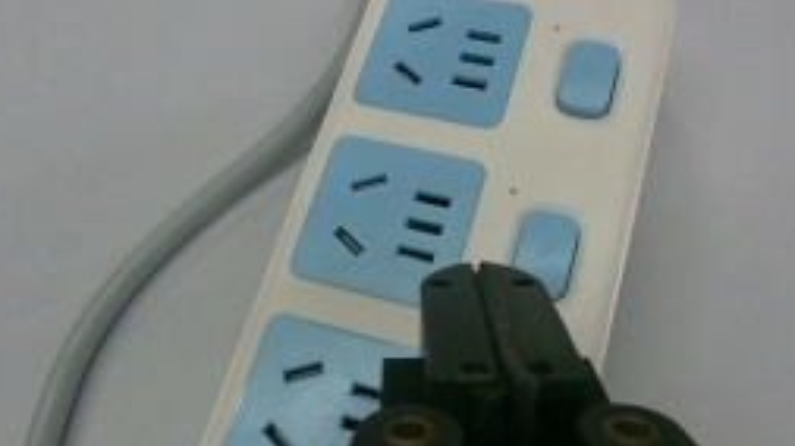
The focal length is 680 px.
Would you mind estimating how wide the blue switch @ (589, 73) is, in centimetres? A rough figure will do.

1 cm

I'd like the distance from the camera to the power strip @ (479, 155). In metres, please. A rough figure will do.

0.15 m

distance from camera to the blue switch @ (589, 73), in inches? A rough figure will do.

6 in

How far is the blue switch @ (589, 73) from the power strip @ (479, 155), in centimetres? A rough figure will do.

3 cm

